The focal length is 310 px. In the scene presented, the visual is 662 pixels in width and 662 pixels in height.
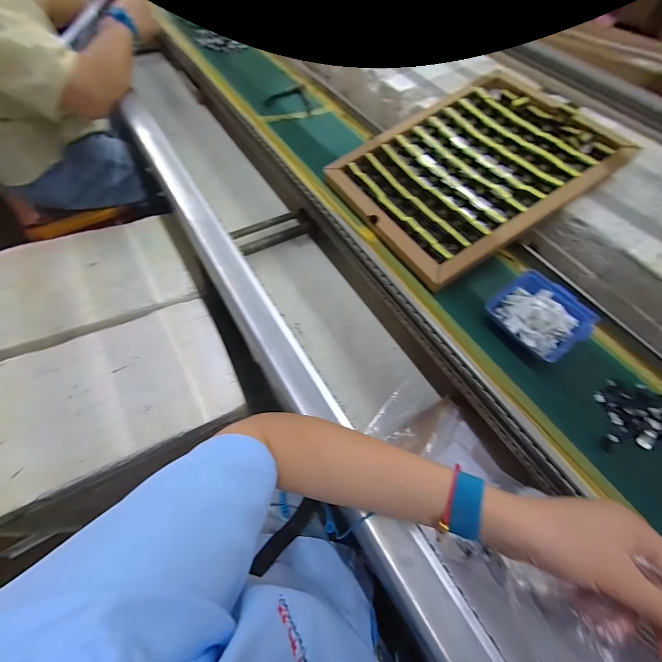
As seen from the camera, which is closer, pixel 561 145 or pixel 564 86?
pixel 561 145

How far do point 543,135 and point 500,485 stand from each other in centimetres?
54.3

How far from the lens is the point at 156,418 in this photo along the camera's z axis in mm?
566

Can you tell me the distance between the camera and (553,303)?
1.318 feet

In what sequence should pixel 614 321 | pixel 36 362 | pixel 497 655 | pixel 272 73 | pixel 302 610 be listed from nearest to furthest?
pixel 302 610 < pixel 497 655 < pixel 614 321 < pixel 36 362 < pixel 272 73

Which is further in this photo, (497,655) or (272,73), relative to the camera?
(272,73)

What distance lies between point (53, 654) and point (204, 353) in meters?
0.572

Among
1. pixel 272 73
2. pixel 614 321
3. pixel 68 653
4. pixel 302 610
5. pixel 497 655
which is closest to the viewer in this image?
pixel 68 653

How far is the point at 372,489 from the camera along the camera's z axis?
248 millimetres

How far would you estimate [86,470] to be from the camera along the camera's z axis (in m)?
0.523

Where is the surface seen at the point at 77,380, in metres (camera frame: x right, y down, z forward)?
(-0.479, 0.094, 0.592)

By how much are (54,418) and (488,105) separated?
936mm

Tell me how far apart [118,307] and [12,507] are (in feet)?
1.253

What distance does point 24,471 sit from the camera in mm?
509

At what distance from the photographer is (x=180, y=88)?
94.9cm

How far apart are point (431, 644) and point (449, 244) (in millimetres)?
431

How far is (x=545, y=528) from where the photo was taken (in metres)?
0.206

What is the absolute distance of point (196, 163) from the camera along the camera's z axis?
0.747 meters

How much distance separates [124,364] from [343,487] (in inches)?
21.77

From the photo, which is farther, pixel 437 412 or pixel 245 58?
pixel 245 58

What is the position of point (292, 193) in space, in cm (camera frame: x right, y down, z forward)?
(-7.5, -26.7, 61.0)

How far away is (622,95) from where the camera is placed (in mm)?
875

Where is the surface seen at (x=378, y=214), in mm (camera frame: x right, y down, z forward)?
(73, -181, 484)
